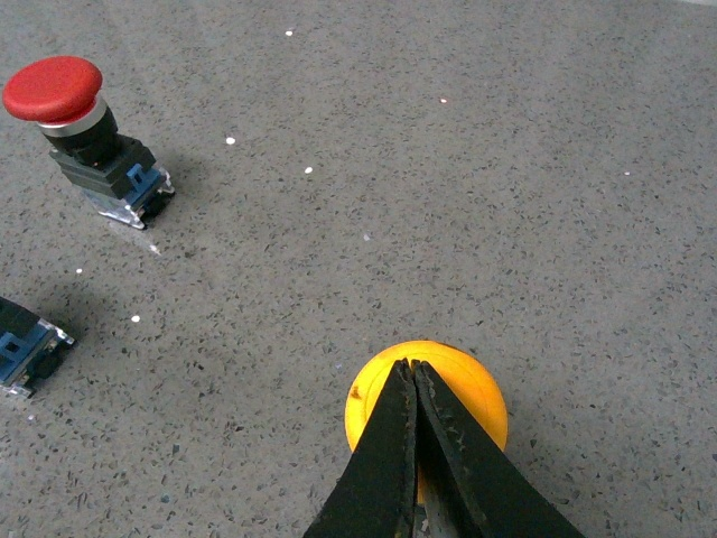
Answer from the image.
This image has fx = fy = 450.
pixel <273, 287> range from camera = 21.6 cm
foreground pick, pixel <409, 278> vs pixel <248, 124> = pixel <409, 278>
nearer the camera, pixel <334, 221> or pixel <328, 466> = pixel <328, 466>
